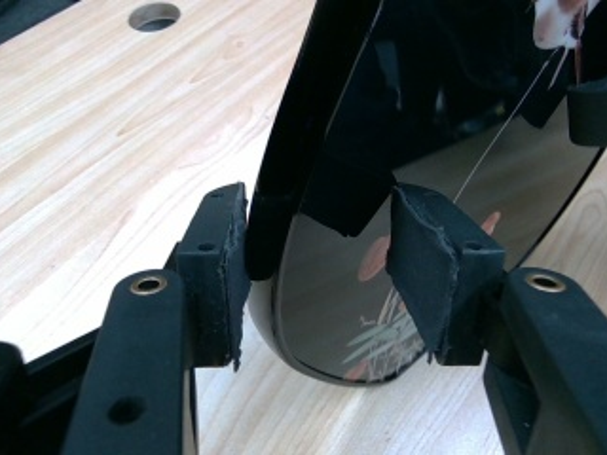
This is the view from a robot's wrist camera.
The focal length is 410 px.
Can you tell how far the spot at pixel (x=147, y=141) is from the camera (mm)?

299 mm

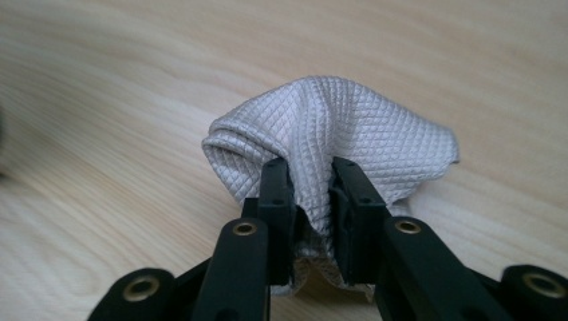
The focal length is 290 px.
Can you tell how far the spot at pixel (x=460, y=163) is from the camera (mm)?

147 mm

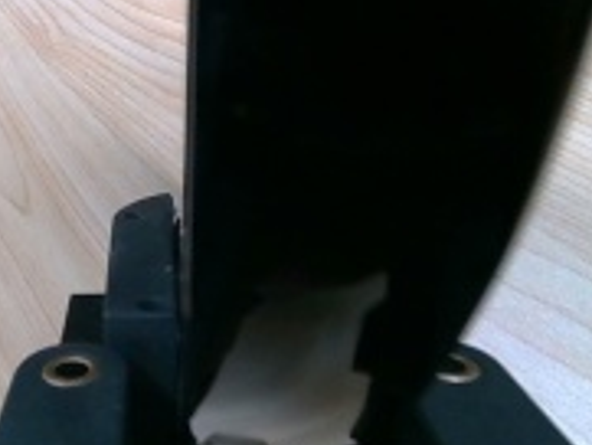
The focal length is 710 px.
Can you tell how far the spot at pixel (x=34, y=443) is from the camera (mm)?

60 mm

